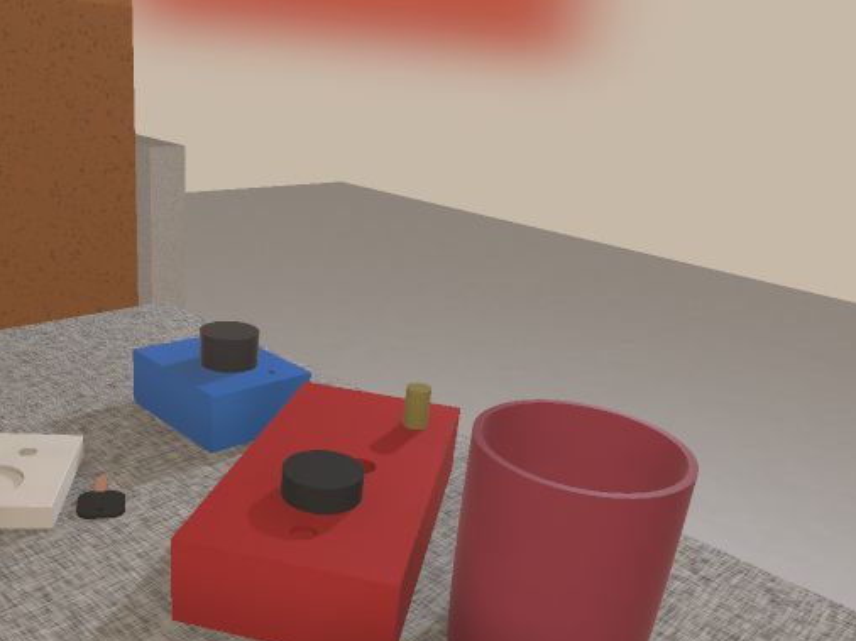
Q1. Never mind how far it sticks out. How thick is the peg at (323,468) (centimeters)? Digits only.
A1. 4.3

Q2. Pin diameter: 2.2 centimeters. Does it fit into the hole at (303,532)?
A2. no

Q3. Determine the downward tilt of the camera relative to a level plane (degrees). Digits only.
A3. 17

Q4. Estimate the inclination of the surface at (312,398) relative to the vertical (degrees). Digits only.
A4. 90

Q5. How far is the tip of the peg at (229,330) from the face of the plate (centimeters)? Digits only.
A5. 2.5

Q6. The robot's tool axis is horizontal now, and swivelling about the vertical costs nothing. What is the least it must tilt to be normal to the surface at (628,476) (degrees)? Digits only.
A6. 0

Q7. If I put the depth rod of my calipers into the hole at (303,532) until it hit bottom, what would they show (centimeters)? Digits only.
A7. 0.3

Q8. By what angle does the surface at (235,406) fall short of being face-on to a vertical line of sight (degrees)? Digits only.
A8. 90

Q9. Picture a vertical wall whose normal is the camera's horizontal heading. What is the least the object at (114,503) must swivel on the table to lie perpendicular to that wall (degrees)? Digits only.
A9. 20

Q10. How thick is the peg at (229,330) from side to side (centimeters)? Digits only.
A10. 4.3

